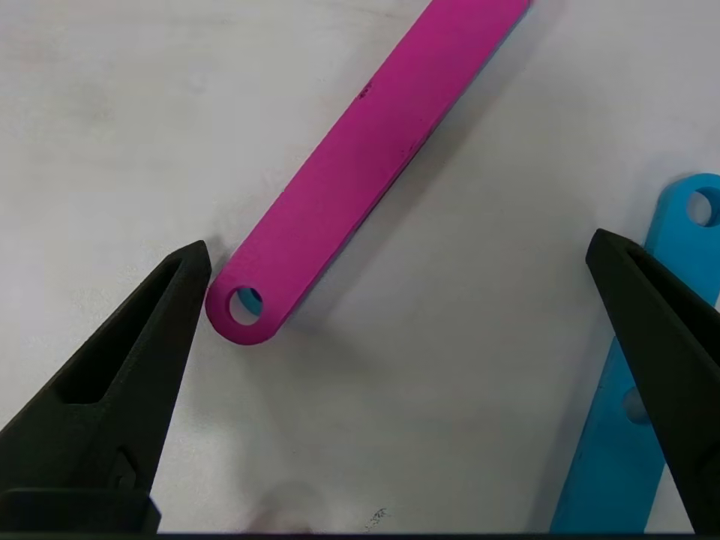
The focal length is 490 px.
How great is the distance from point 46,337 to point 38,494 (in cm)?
8.5

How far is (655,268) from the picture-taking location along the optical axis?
0.10m

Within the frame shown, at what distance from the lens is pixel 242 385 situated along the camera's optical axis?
129mm

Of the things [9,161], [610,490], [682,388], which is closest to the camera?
[682,388]

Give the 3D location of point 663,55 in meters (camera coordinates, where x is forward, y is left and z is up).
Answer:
(0.135, -0.084, 0.059)

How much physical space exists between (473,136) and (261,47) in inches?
2.55

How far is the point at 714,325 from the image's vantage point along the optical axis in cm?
8.9

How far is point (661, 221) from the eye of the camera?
0.13m

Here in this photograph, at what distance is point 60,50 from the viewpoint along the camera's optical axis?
0.461ft

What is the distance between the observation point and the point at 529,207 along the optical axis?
13.1 centimetres

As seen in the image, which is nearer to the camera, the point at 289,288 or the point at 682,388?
the point at 682,388

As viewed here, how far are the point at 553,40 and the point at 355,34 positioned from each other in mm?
55

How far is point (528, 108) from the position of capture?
5.28 inches

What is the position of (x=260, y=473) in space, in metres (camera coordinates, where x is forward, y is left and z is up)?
(0.126, 0.026, -0.053)

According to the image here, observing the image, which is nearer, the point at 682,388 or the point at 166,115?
the point at 682,388

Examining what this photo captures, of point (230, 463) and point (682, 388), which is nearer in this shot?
point (682, 388)

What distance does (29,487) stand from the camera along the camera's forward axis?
64 mm

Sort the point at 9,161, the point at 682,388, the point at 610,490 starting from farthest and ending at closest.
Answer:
the point at 9,161, the point at 610,490, the point at 682,388

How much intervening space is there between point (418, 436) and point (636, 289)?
0.06m

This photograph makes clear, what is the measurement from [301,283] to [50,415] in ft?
0.20

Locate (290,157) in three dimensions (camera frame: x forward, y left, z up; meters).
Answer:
(0.135, 0.019, 0.031)

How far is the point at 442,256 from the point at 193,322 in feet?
0.21

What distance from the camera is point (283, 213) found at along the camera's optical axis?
0.398ft
